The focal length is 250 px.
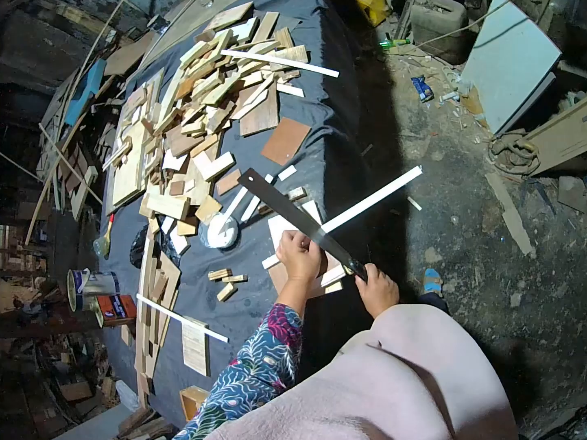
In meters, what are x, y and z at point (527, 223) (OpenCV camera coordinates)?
(1.174, 0.011, 0.840)

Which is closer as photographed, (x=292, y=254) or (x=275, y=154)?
(x=292, y=254)

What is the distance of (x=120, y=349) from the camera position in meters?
0.91

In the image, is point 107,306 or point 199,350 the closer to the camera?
point 199,350

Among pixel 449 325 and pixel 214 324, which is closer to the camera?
pixel 449 325

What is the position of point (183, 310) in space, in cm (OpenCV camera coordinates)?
(-32.9, 26.7, 65.5)

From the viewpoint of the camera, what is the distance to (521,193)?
0.86 meters

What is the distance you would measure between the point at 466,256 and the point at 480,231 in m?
0.14

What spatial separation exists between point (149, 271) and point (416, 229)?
3.741ft

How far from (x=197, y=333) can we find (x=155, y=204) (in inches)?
16.54

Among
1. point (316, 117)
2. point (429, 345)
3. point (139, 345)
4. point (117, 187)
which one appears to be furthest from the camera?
point (117, 187)

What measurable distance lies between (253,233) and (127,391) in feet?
8.67

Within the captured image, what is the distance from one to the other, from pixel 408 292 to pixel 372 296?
754 mm

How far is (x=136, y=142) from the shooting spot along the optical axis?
0.86 metres

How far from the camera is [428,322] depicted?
0.39m

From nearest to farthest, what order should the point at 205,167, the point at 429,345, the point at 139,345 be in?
the point at 429,345 < the point at 205,167 < the point at 139,345

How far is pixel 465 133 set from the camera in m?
1.02

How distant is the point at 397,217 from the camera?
44.18 inches

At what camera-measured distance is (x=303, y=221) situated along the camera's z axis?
0.46 metres

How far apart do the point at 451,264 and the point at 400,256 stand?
0.27 metres

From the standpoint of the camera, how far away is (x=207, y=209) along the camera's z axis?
0.63m

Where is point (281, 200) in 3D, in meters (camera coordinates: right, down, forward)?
(-0.022, -0.034, 0.440)

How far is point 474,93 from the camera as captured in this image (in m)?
0.93
